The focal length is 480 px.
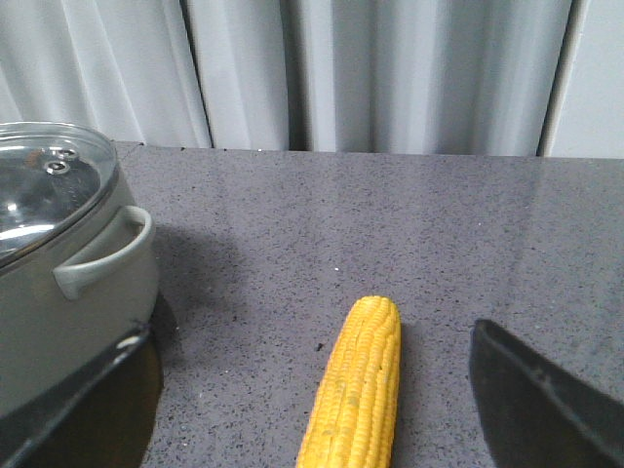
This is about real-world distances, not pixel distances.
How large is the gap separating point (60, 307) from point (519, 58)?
0.54 m

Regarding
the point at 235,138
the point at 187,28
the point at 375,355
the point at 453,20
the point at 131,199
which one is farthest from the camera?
the point at 235,138

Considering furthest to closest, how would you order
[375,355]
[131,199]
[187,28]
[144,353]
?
1. [187,28]
2. [131,199]
3. [375,355]
4. [144,353]

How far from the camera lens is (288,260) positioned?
46.7 cm

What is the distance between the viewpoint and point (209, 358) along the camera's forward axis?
374mm

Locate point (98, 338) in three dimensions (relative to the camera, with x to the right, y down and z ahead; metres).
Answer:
(-0.144, 0.076, 0.320)

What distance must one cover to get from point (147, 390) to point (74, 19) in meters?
0.67

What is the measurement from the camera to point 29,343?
0.920 ft

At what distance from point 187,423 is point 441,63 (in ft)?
1.58

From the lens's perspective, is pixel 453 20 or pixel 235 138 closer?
pixel 453 20

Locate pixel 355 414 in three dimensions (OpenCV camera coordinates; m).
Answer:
(0.022, 0.109, 0.274)

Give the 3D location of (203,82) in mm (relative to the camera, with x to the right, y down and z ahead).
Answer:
(-152, -190, 645)

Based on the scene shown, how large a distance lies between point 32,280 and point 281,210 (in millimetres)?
302

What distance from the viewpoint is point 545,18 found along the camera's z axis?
1.750ft

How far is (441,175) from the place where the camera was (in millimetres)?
590

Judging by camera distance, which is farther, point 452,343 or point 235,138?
point 235,138

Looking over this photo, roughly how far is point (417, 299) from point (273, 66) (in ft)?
1.22

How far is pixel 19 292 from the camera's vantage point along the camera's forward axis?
26.7 centimetres

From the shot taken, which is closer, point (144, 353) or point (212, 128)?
point (144, 353)

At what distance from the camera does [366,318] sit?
339 mm

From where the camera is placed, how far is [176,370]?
366 millimetres

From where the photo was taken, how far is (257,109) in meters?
0.65

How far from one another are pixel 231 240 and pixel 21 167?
0.649ft
